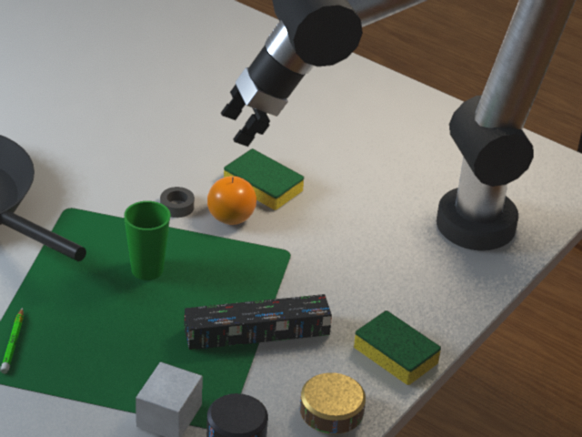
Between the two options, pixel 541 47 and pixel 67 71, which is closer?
pixel 541 47

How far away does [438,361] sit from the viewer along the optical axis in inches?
81.34

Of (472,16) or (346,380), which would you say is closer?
(346,380)

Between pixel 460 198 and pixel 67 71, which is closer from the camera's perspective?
pixel 460 198

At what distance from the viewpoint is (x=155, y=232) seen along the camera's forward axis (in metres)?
2.10

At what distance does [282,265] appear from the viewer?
86.95 inches

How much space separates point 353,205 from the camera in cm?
233.0

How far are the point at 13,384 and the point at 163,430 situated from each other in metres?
0.22

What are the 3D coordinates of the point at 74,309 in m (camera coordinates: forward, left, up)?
(2.109, 0.304, -0.128)

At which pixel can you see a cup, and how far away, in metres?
(146, 238), 2.105 metres

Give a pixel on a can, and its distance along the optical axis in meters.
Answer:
(332, 403), 1.951 meters

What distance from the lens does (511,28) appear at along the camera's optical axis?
2.09 metres

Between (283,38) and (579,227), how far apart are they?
2.067 ft

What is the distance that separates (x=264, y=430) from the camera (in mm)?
1820

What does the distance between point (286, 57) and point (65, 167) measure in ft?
1.78

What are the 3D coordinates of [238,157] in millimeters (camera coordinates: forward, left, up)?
(2358, 82, 95)

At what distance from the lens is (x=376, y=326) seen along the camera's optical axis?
6.805 feet

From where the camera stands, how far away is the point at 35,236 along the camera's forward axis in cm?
214.8

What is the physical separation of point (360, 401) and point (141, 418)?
284 mm
